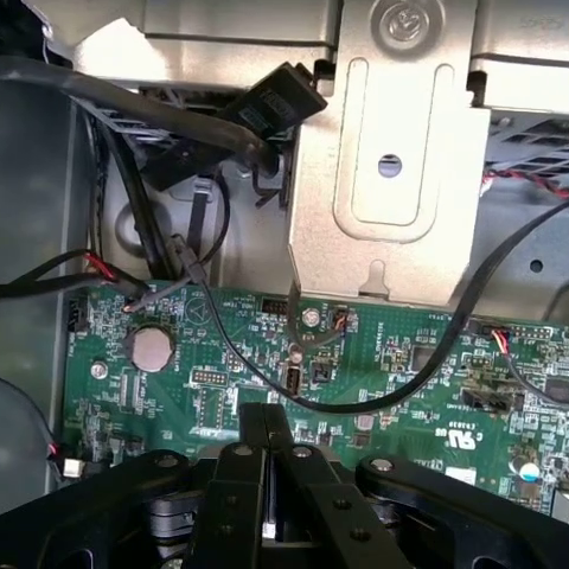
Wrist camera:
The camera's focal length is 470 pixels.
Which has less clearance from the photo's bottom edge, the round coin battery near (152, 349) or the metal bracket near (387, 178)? The round coin battery.
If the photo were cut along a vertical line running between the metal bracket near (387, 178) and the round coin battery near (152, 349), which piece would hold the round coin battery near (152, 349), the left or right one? Left.
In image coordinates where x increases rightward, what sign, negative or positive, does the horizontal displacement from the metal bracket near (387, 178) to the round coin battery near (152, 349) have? Negative.
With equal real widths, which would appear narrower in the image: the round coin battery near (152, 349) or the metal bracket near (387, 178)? The round coin battery.
